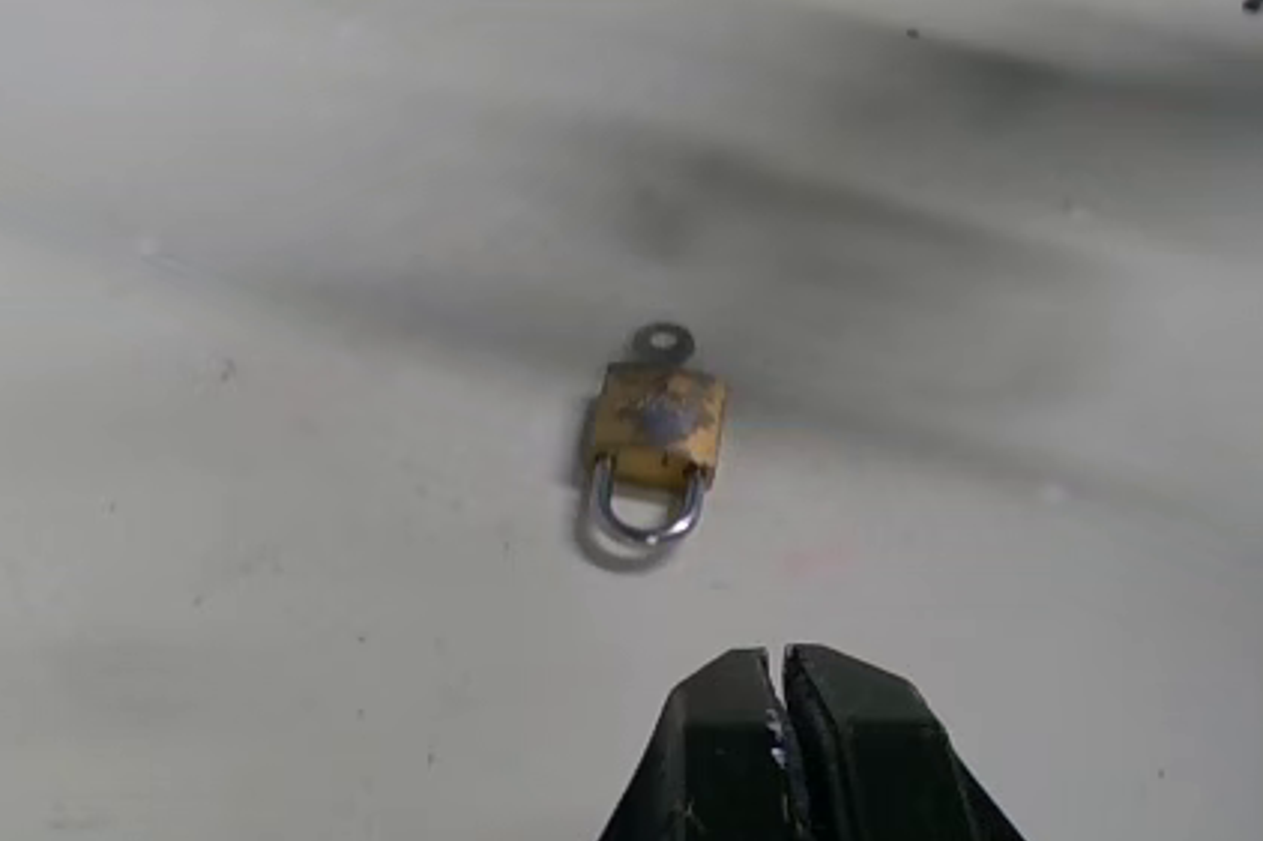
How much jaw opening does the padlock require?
It's about 2.3 centimeters across.
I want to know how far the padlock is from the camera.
That's 20.9 centimeters.
